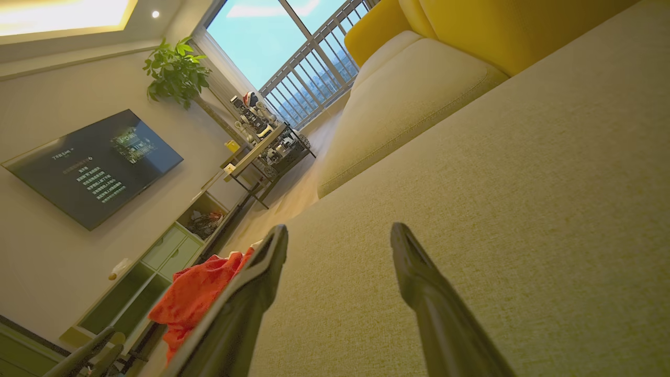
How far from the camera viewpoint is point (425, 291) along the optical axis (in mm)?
73

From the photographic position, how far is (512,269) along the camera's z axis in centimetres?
17.9

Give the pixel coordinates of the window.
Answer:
[271,47]

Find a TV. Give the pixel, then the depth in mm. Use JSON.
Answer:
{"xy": [94, 168], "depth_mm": 2180}

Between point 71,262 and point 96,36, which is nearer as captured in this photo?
point 71,262

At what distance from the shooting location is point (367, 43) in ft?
8.275

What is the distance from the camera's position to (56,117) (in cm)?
217.0

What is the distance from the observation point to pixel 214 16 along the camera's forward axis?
3.554 m

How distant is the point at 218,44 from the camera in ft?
12.484

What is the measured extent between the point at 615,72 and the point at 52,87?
363.9 centimetres

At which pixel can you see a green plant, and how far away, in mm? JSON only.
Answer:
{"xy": [175, 74], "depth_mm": 3058}

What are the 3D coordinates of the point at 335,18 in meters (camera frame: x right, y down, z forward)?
(0.010, -2.507, 3.324)

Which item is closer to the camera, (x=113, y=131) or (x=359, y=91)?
(x=359, y=91)

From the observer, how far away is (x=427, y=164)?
33.7 cm

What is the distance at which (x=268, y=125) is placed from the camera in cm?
300.4

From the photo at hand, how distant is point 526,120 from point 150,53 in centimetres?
440.4

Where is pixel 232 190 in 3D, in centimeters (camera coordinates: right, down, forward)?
(-114.8, -21.3, 288.3)

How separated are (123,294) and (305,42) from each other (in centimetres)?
361.0

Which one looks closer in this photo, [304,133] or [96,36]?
[96,36]

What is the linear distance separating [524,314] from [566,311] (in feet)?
0.072
